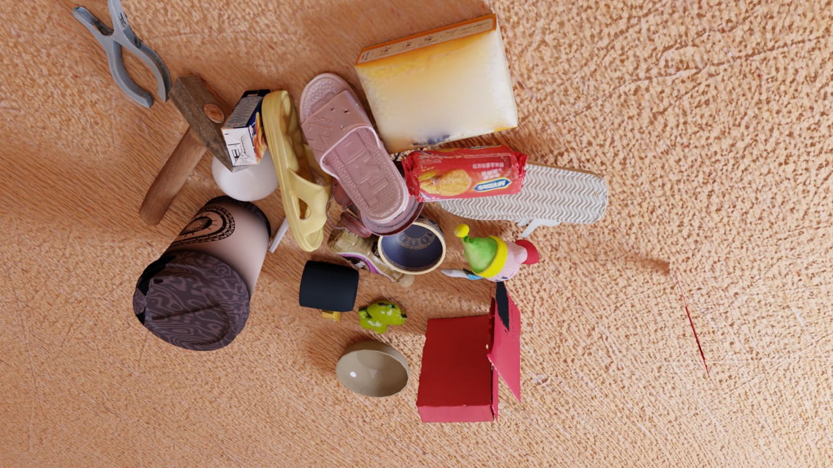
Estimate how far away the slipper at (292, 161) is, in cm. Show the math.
Edge pixels: (279, 90), (318, 247)
Actual span across the line of sight ≈ 25.1 cm
Apparent span = √((318 - 279)² + (247 - 90)²) = 162 px
Focal length ≈ 600 px
Distance from the camera = focal length · actual span / apparent span = 600 · 25.1 / 162 = 93.0 cm
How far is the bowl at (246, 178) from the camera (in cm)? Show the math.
Edge pixels: (212, 175), (276, 175)
Actual span across the line of sight ≈ 10.4 cm
Apparent span = 276 - 212 = 64 px
Distance from the camera = focal length · actual span / apparent span = 600 · 10.4 / 64 = 97.5 cm
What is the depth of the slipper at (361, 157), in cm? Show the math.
Edge pixels: (310, 80), (390, 221)
Actual span across the line of sight ≈ 22.6 cm
Apparent span = √((390 - 310)² + (221 - 80)²) = 162 px
Distance from the camera = focal length · actual span / apparent span = 600 · 22.6 / 162 = 83.7 cm
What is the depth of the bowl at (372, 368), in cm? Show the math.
Edge pixels: (335, 369), (409, 369)
Actual span across the line of sight ≈ 15.1 cm
Apparent span = 409 - 335 = 74 px
Distance from the camera = focal length · actual span / apparent span = 600 · 15.1 / 74 = 122.4 cm
